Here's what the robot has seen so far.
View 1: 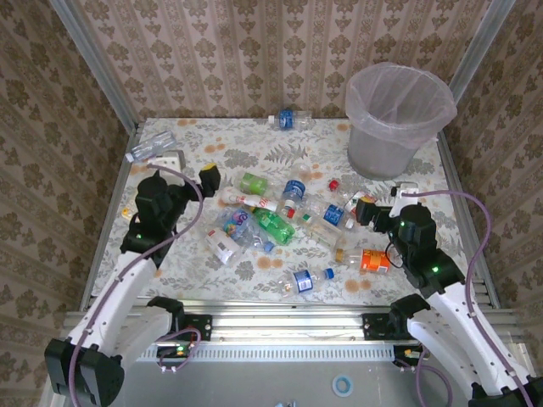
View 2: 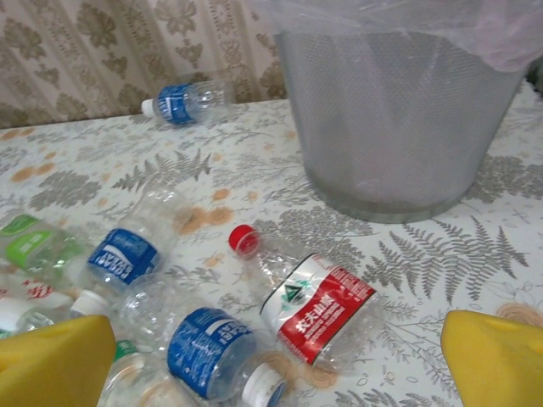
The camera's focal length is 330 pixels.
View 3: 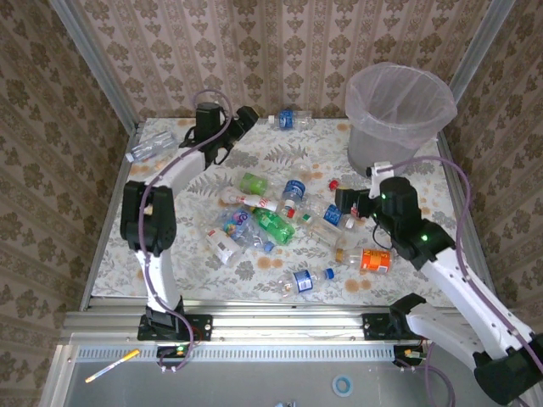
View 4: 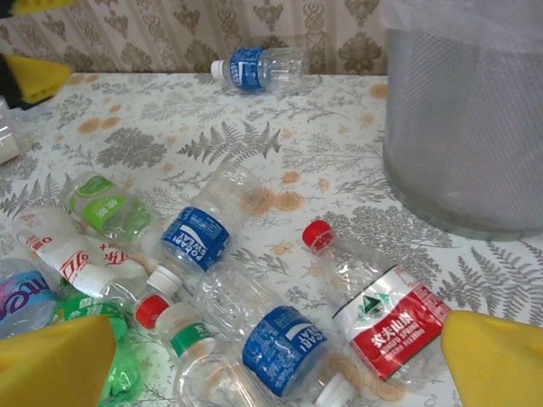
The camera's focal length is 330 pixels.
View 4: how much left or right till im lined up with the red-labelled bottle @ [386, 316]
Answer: My estimate is 0.096 metres right.
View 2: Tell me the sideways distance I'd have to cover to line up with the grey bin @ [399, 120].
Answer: Maybe 0.105 metres right.
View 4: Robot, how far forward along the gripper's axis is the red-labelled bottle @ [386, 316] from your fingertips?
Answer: Around 0.145 metres forward.
